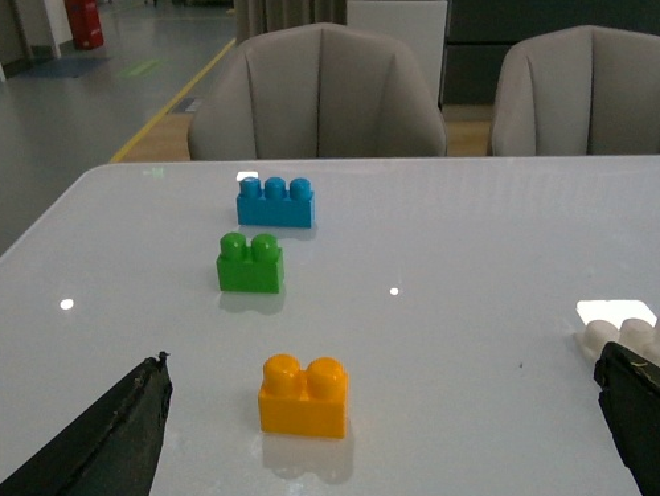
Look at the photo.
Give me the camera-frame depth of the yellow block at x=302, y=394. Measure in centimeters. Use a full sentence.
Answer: The z-distance from the camera to the yellow block at x=302, y=394 is 38.1cm.
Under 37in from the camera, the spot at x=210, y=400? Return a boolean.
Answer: true
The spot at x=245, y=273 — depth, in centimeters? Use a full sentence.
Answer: The spot at x=245, y=273 lies at roughly 54.1cm from the camera.
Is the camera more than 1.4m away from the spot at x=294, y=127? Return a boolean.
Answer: false
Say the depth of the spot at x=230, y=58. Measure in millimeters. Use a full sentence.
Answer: In camera coordinates, the spot at x=230, y=58 has a depth of 1035mm.
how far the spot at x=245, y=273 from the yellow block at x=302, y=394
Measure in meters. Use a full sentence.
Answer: Between the spot at x=245, y=273 and the yellow block at x=302, y=394, the distance is 0.191m.
